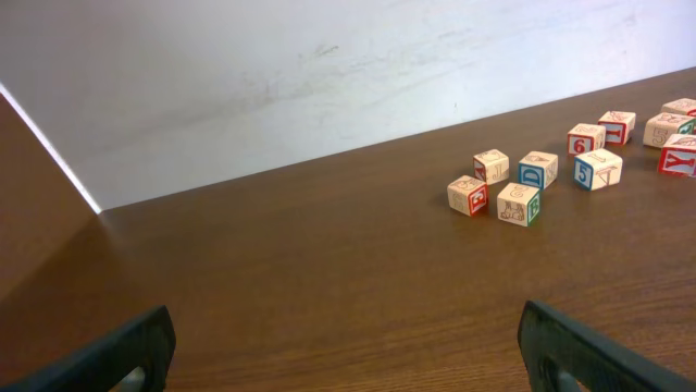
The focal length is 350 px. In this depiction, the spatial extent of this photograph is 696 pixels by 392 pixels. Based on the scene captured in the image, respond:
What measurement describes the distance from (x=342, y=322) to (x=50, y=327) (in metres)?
0.36

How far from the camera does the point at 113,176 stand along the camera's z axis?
652 millimetres

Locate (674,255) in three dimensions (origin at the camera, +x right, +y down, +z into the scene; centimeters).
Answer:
(26.1, 4.7, 28.0)

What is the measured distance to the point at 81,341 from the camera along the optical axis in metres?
0.38

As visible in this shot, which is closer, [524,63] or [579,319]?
[579,319]

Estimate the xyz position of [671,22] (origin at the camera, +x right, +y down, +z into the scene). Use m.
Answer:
(0.476, -0.258, 0.518)

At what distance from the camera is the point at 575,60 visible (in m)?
0.55

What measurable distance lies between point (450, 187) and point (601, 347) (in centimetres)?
33.0

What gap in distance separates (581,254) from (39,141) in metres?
0.81

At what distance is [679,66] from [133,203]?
976mm

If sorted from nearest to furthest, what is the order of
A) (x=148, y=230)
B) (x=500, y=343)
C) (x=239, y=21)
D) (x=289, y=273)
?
(x=500, y=343), (x=289, y=273), (x=239, y=21), (x=148, y=230)

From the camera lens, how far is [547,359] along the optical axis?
8.1 centimetres

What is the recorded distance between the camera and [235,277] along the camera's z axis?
15.88 inches

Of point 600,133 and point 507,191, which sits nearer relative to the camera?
point 507,191

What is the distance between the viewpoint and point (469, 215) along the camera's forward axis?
1.265 ft

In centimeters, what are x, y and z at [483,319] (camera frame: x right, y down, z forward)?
(10.5, 9.6, 27.6)

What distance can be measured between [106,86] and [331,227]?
0.45m

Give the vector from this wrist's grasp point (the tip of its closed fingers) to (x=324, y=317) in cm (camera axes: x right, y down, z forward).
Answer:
(-2.1, 7.5, 22.4)

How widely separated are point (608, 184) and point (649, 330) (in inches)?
7.12

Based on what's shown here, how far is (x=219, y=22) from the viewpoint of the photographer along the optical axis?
517 millimetres

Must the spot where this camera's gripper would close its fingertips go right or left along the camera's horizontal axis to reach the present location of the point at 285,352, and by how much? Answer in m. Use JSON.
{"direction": "left", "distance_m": 0.053}

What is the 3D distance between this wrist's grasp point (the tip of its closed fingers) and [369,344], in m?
0.21

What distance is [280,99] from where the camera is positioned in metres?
0.58

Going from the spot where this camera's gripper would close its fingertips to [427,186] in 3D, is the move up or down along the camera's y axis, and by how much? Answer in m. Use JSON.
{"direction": "up", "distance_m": 0.047}

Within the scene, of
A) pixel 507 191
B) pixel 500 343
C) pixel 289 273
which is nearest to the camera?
pixel 500 343

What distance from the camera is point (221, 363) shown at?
1.001 feet
